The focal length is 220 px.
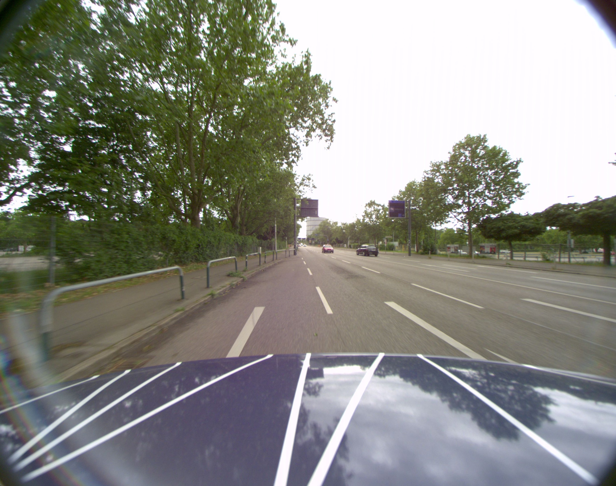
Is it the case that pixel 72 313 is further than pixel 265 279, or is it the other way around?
pixel 265 279

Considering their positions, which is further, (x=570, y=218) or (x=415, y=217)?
(x=415, y=217)

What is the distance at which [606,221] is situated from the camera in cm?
1278

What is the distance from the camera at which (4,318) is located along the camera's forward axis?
170 inches

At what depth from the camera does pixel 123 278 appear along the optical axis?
826cm

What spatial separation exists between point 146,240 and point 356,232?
193ft

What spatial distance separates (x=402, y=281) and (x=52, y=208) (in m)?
21.1

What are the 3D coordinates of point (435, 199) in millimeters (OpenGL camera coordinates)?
(16396, 5998, -28027)

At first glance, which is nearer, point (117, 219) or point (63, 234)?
point (63, 234)

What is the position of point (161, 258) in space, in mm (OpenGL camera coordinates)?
(-7347, -640, -10759)

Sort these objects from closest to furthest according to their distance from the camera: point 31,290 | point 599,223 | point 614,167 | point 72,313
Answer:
point 72,313 → point 31,290 → point 614,167 → point 599,223

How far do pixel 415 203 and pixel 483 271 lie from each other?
21.1 meters

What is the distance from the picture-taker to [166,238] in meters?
10.5

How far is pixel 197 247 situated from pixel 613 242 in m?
29.8

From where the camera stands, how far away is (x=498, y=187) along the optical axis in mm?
24943

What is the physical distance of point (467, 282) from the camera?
847 centimetres

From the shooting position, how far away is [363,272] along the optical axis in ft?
37.7

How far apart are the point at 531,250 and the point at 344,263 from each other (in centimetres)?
1736

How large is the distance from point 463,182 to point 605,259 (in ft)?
37.6

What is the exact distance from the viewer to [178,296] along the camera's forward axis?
6.47m

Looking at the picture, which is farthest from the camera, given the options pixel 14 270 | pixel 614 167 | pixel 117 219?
pixel 614 167

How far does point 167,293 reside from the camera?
267 inches

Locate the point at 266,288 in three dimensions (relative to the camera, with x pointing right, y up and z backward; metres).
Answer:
(-1.65, -1.67, -8.29)
